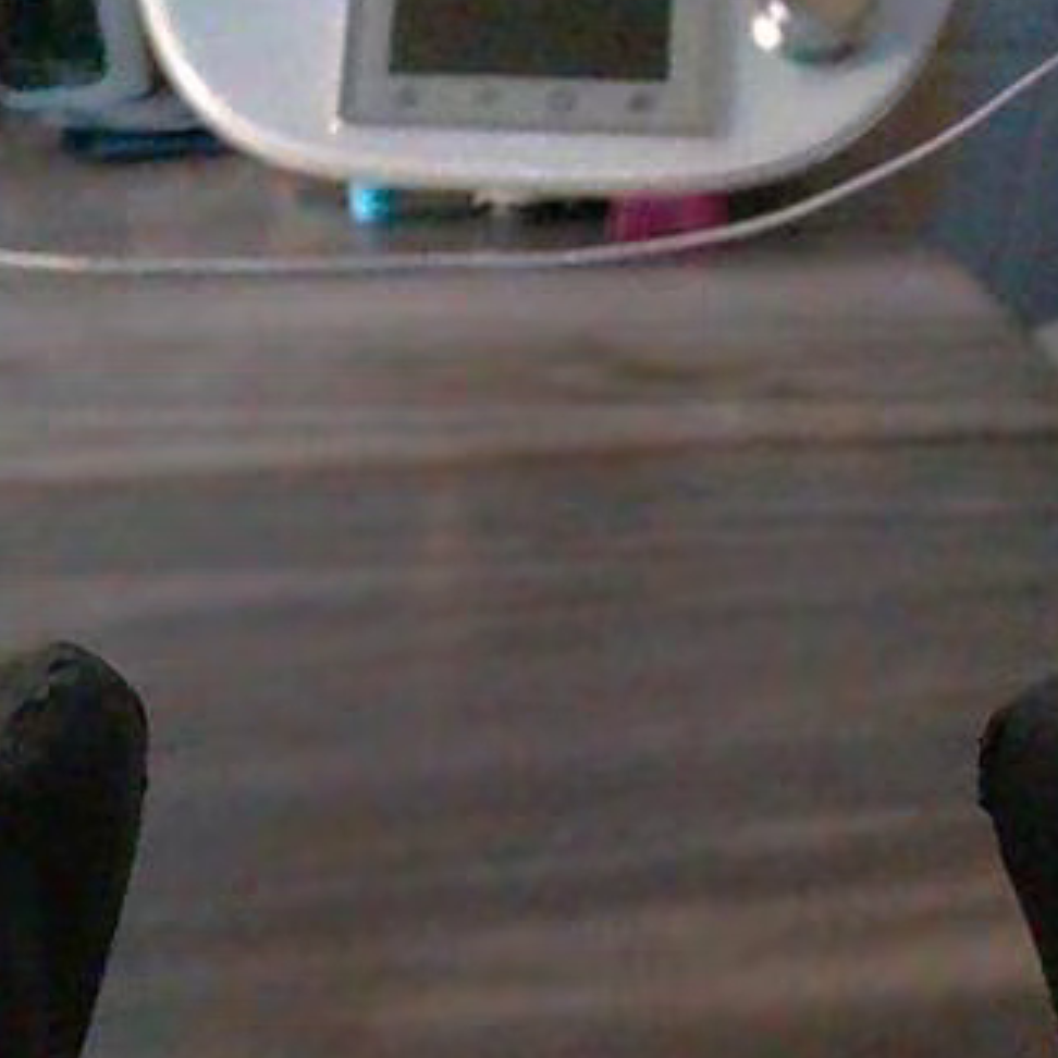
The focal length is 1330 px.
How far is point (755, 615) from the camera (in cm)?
23.1
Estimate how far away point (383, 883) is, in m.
0.173
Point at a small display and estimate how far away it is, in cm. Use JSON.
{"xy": [491, 4], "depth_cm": 41.6}
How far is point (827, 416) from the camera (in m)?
0.306
